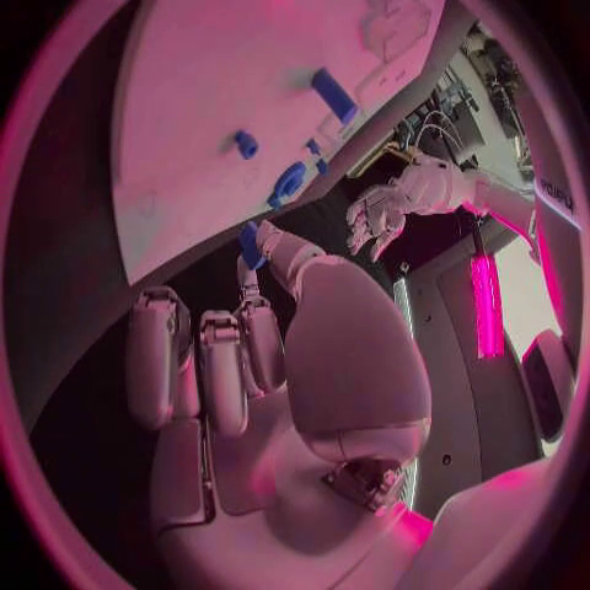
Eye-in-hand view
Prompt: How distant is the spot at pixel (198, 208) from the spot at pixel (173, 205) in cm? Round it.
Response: 3 centimetres.

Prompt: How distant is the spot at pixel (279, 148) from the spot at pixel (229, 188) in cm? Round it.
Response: 7 centimetres.

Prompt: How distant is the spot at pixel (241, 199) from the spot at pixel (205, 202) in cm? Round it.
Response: 7 centimetres.

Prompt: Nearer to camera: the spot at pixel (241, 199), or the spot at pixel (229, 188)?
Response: The spot at pixel (229, 188).

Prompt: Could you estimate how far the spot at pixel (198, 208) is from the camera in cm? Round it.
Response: 14 centimetres.

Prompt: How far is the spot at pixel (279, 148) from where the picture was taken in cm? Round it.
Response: 16 centimetres.

